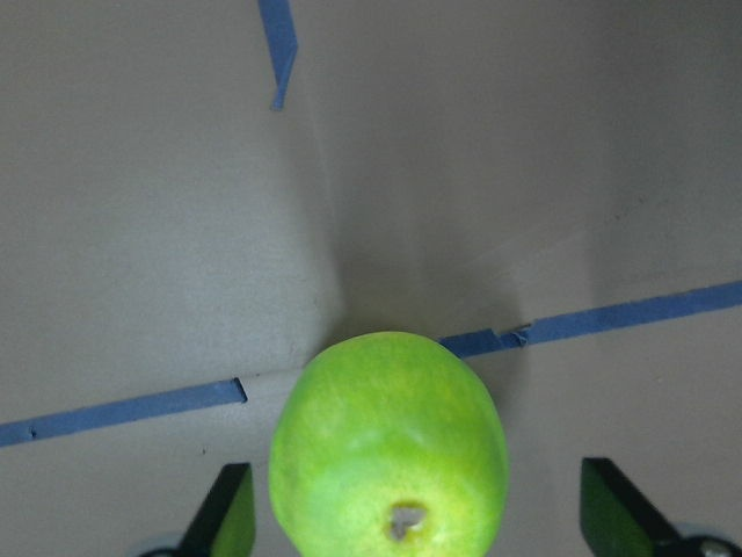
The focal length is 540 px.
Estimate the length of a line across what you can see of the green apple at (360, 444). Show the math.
Actual span ≈ 7.3 cm
Endpoints: (273, 444), (504, 444)
Span in pixels = 504 - 273 = 231 px
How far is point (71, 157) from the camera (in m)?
0.188
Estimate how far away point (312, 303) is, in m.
0.201
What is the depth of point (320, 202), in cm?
19.1
